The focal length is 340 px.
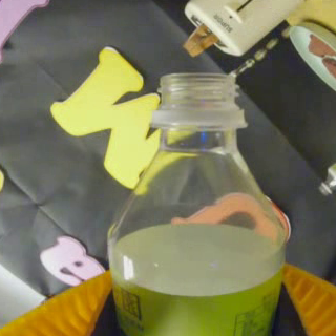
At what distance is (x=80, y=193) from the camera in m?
1.029

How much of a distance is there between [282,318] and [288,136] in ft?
2.719

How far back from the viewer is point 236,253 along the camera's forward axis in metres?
0.101

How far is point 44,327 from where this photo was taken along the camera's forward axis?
9.7cm

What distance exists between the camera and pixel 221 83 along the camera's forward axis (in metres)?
0.103

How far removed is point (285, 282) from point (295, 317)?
0.024 meters

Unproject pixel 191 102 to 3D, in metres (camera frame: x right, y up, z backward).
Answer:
(0.007, 0.023, -0.104)

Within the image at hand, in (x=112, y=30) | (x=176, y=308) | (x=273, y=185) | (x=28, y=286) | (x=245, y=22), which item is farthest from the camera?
(x=28, y=286)

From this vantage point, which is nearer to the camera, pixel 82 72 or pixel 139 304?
pixel 139 304

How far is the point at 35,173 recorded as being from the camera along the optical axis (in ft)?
3.326

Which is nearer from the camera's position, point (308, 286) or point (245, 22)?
point (308, 286)

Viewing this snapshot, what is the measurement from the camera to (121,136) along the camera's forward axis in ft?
3.056

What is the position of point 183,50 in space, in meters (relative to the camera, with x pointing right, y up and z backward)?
(0.035, 0.334, -0.800)

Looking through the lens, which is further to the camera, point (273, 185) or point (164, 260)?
point (273, 185)

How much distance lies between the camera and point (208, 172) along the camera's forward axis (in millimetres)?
105

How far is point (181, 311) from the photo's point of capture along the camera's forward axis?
99mm

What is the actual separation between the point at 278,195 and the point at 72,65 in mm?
722

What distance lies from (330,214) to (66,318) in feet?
3.342

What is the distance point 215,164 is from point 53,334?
8.5cm

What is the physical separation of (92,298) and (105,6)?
840mm

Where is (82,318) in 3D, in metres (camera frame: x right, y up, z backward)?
(-0.031, -0.062, -0.106)

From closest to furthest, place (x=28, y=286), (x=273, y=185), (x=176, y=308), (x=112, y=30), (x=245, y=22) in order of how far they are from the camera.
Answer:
(x=176, y=308), (x=245, y=22), (x=112, y=30), (x=273, y=185), (x=28, y=286)

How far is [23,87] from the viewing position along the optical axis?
897 mm
